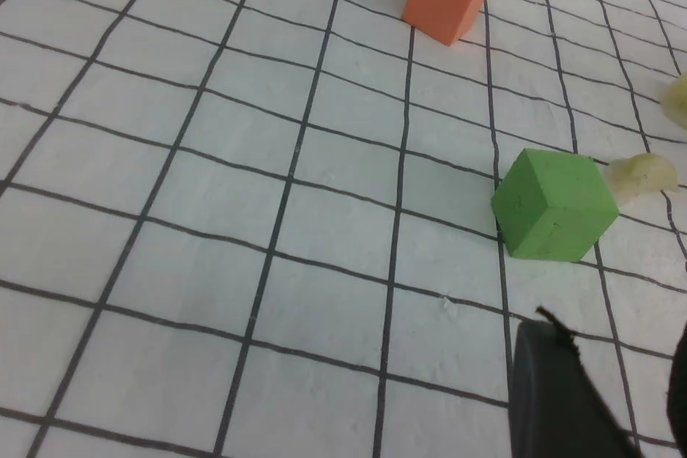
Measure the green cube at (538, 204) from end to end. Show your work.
Physical size ≈ 5.6 cm
Endpoints: (491, 200), (618, 212)
Size in the image = √((618 - 491)² + (212 - 200)²) = 128 px
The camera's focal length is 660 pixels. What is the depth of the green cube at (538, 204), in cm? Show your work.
Depth = focal length × physical size / size in the image = 660 × 5.6 / 128 = 28.9 cm
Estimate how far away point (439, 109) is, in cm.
35.2
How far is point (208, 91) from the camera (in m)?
0.30
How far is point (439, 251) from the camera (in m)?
0.28
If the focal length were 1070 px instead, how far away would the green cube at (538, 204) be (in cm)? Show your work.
Depth = focal length × physical size / size in the image = 1070 × 5.6 / 128 = 46.8 cm
